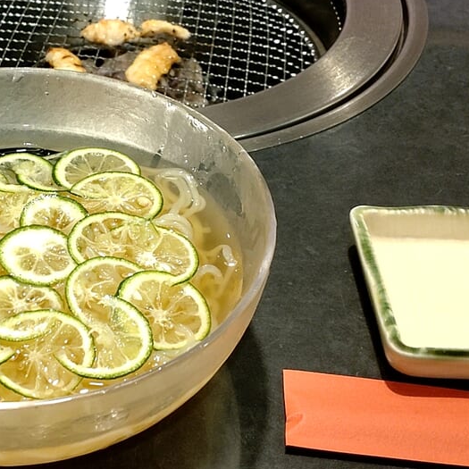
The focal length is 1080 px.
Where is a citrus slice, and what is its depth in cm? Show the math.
Pixel: (134, 244)
Opposite edges: (71, 230), (199, 259)
Apparent size = √((199 - 71)² + (259 - 230)²) = 131 px
Actual size ≈ 5.0 cm
Depth = focal length · actual size / apparent size = 1080 · 5.0 / 131 = 41.2 cm
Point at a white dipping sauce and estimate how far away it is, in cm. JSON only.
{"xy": [452, 296], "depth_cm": 42.0}
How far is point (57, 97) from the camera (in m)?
0.47
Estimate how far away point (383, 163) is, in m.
0.50
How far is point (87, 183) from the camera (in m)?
0.44
